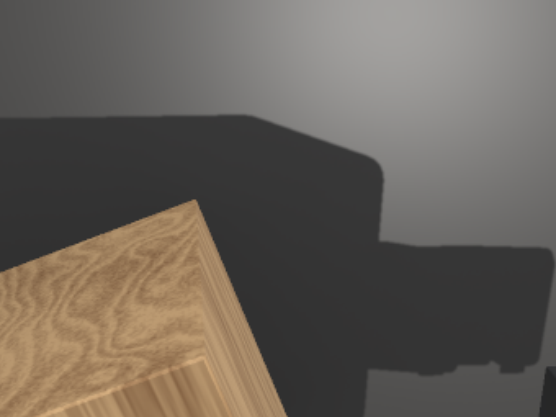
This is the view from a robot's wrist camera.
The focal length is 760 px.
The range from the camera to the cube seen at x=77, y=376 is 8.9 centimetres.
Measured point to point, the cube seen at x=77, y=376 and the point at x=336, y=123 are 6.3 centimetres apart.
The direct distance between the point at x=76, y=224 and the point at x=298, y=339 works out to 4.6 centimetres.
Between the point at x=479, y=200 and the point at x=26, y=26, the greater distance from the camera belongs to the point at x=479, y=200.
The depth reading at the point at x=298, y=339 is 14.4 centimetres.
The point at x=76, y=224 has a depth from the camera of 13.1 centimetres.
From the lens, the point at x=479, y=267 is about 14.3 centimetres away.
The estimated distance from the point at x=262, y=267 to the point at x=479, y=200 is 4.0 centimetres.
